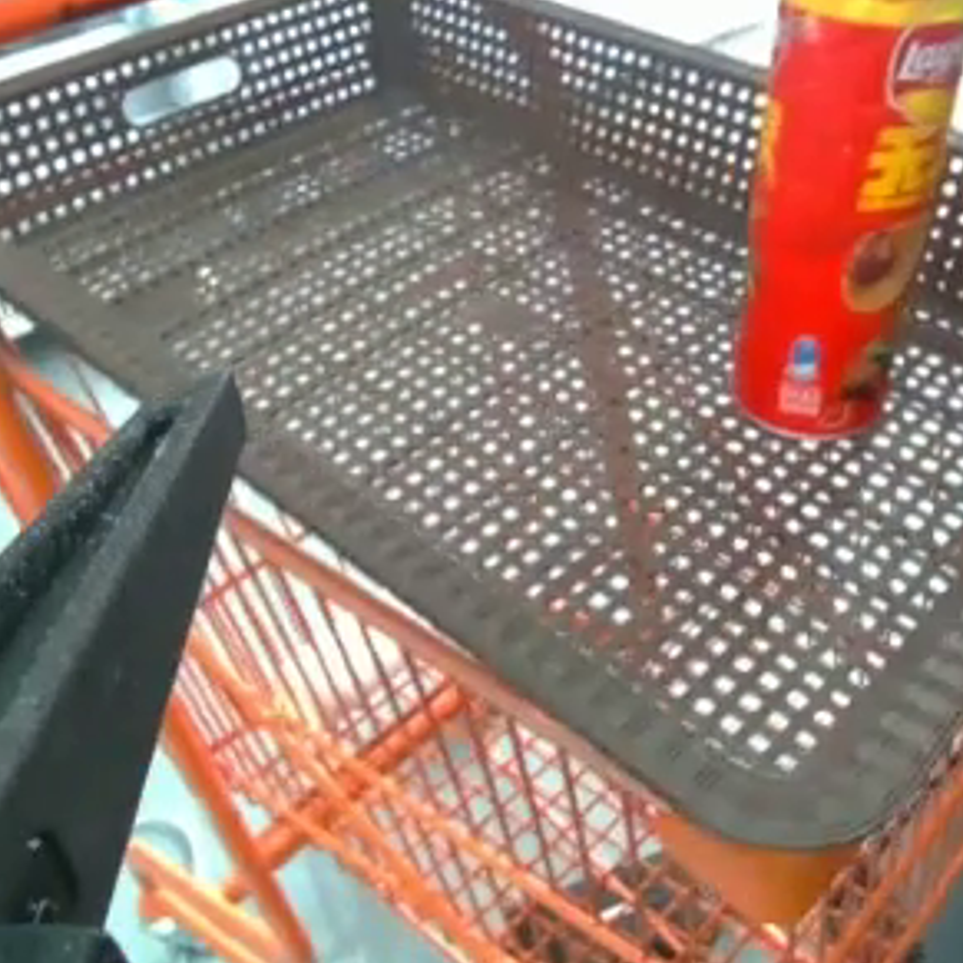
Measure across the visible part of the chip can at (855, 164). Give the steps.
Actual size ≈ 6.2 cm
Edge pixels: (758, 152), (941, 176)
Size in pixels = √((941 − 758)² + (176 − 152)²) = 185 px
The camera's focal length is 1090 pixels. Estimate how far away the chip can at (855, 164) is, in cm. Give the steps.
Depth = focal length × actual size ÷ size in pixels = 1090 × 6.2 ÷ 185 = 36.5 cm
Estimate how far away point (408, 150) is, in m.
0.604
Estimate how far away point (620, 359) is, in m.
0.480
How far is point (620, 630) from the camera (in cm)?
37.0
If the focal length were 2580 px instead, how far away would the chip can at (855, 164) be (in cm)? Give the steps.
Depth = focal length × actual size ÷ size in pixels = 2580 × 6.2 ÷ 185 = 86.5 cm
